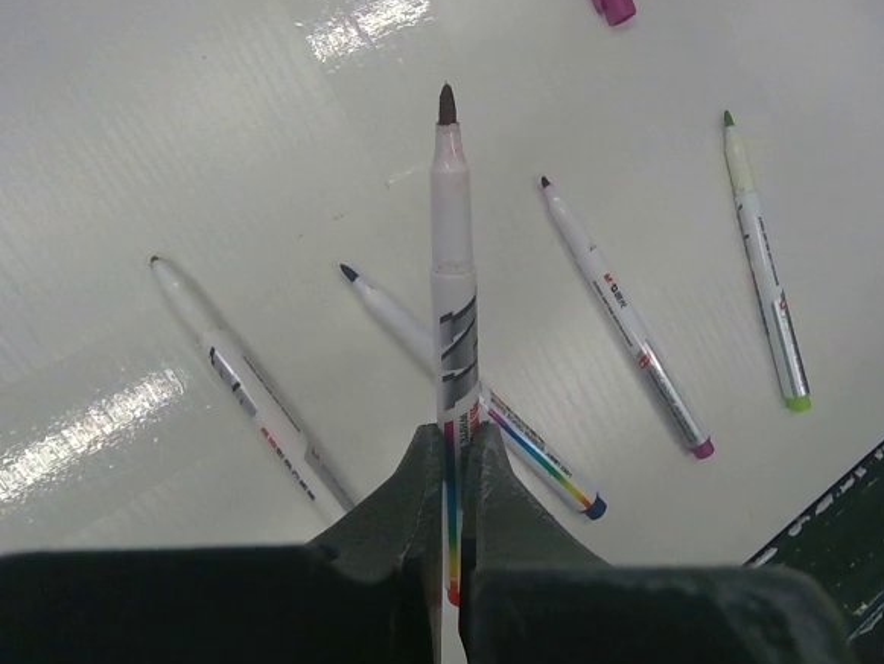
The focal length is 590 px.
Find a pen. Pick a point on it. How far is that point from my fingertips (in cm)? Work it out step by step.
Where the fingertips would meet: at (461, 437), depth ≈ 14.8 cm
Pen: at (589, 259), depth ≈ 22.8 cm
Ahead = object depth − fingertip depth = 22.8 − 14.8 = 8.0 cm
Right of the fingertips ≈ 4.5 cm
Down from the fingertips ≈ -5.5 cm
Distance = √(ahead² + right² + down²) = √(8.0² + 4.5² + (-5.5)²) = 10.7 cm
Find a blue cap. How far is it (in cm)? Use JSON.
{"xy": [597, 510], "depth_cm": 22.9}
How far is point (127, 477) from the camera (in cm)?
18.2
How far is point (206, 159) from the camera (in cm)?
18.9
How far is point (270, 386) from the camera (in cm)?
19.6
